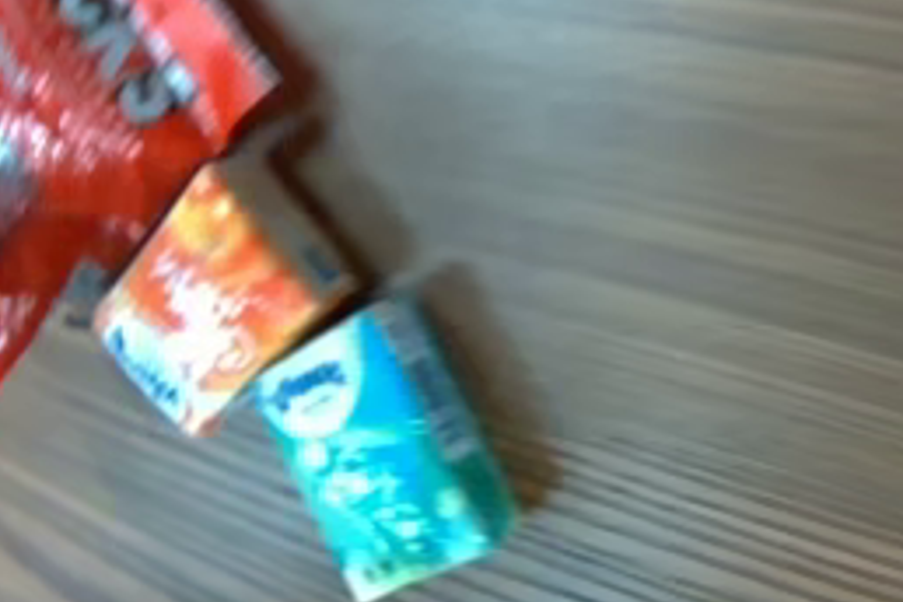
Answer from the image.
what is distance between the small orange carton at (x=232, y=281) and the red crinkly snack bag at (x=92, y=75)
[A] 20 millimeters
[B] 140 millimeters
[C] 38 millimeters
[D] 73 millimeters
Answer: D
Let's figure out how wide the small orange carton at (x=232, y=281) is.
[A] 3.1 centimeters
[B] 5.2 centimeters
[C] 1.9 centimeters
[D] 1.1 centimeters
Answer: B
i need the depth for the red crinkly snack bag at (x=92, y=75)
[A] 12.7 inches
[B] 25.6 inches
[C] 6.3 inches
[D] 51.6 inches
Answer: A
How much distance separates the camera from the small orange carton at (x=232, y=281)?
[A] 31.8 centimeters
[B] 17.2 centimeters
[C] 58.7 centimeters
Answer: A
